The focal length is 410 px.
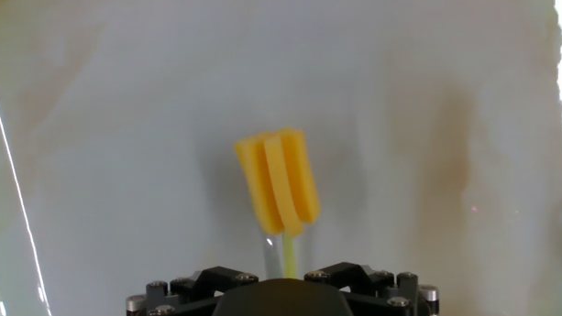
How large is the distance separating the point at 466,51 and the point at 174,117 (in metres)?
0.23

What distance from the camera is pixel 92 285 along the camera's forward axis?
1.086ft

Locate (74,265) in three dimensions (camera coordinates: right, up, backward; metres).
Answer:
(-0.163, -0.085, -0.330)

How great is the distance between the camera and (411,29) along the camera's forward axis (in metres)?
0.33

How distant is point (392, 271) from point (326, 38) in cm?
19.6

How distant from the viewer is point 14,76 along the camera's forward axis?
1.048ft

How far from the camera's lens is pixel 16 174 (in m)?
0.32

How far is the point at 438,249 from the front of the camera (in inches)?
13.32

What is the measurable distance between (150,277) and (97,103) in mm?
143

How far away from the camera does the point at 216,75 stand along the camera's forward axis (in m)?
0.32

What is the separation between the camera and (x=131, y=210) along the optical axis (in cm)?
32.8

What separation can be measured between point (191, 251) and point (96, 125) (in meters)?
0.12

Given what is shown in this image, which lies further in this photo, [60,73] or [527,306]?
[527,306]

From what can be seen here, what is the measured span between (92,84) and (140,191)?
9.0 cm

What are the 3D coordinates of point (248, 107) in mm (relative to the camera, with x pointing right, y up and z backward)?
(-25, 40, -326)

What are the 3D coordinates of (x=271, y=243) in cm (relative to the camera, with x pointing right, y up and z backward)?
(-0.7, -6.9, -33.4)

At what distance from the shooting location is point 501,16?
0.33 meters

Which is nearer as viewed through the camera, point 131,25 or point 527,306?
point 131,25

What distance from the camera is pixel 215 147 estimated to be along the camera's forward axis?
12.89 inches

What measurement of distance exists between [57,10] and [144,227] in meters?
0.18
